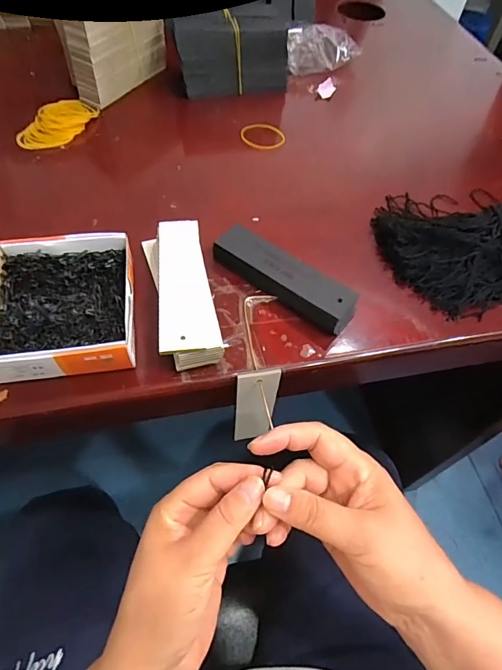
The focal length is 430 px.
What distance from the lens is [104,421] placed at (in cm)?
99.4

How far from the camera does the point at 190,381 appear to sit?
0.310 meters

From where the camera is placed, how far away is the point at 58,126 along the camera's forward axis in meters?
0.457

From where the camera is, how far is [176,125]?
0.568 m

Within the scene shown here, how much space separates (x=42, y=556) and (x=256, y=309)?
0.402 meters

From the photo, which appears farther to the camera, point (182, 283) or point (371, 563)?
point (182, 283)

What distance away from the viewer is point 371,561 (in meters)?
0.225

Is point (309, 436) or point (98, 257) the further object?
point (98, 257)

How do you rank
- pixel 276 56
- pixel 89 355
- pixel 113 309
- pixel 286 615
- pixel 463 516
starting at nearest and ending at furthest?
pixel 89 355, pixel 113 309, pixel 286 615, pixel 276 56, pixel 463 516

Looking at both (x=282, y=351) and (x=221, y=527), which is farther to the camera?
(x=282, y=351)

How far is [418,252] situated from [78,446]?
0.880 meters

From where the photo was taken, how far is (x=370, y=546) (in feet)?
0.740

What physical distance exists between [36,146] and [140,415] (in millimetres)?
673

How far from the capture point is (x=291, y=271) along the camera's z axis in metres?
0.347

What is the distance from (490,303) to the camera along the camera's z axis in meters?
0.361

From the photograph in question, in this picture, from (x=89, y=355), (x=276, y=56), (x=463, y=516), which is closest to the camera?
(x=89, y=355)

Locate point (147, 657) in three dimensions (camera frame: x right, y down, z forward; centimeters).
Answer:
(-5.1, 16.0, 21.2)

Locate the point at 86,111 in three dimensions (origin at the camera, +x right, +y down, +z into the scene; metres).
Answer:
(-0.187, -0.253, 0.484)

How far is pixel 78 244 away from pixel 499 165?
1.522 ft

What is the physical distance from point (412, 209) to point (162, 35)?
15.01 inches

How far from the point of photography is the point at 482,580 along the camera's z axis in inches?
35.64

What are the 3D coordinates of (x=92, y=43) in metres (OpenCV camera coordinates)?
(-0.166, -0.305, 0.446)

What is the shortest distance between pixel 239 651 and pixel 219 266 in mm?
451
